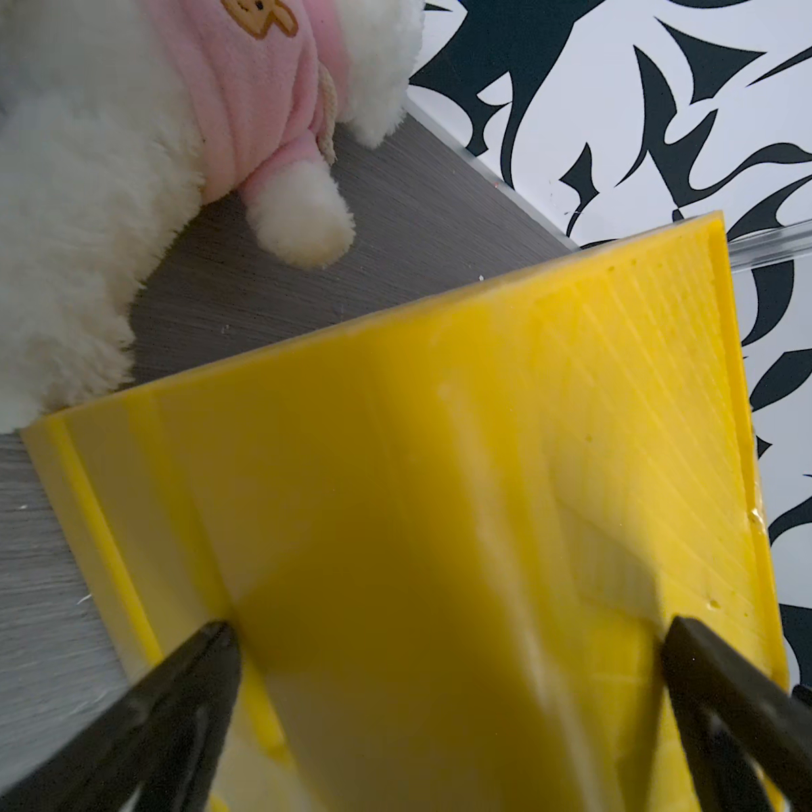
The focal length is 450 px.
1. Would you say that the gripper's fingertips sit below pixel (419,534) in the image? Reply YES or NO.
YES
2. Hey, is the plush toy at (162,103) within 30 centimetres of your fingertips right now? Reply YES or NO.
YES
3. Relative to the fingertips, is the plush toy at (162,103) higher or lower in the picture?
higher
